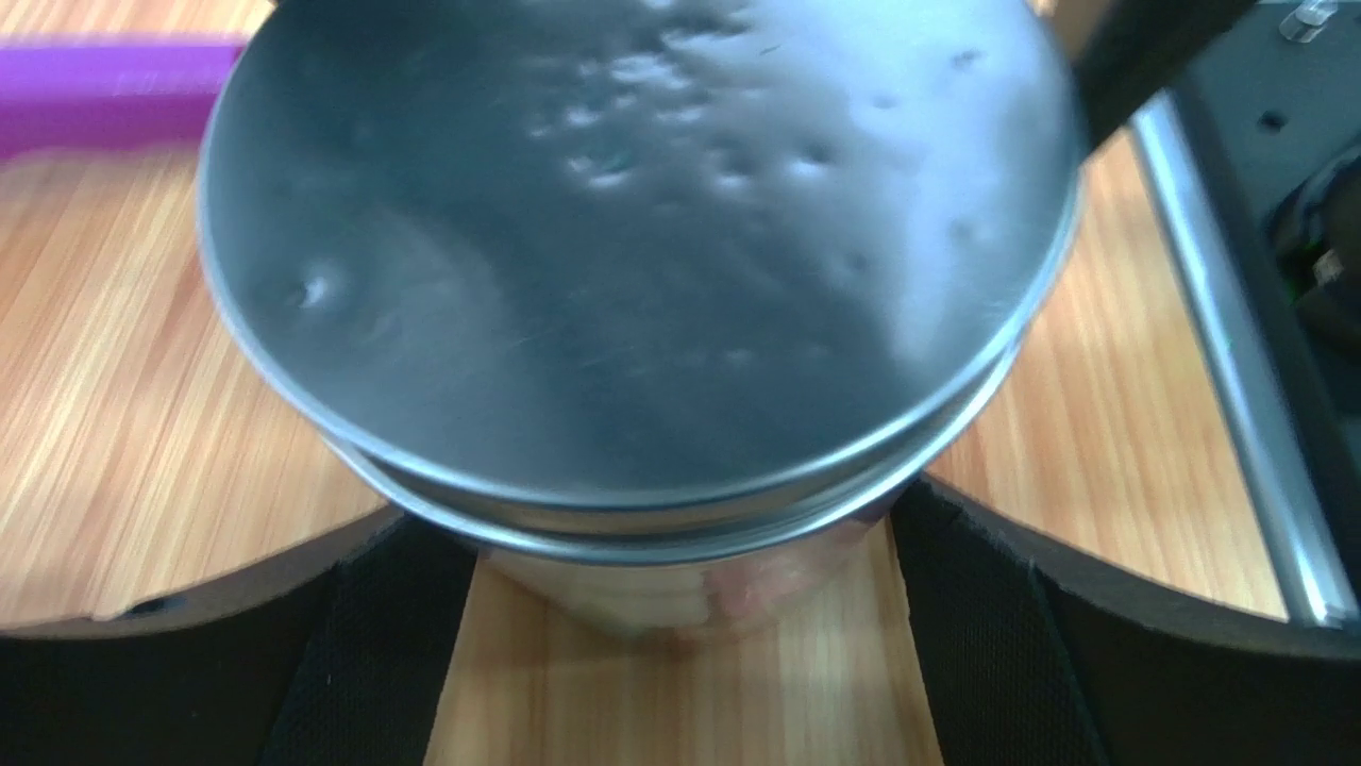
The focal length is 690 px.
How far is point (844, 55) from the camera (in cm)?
7.7
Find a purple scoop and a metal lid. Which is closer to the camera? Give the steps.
Purple scoop: at (97, 97), depth ≈ 17.2 cm
Metal lid: at (631, 243), depth ≈ 6.9 cm
Comparison: 6.9 < 17.2
Closer: metal lid
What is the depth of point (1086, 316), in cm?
15.2
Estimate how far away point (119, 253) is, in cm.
16.0
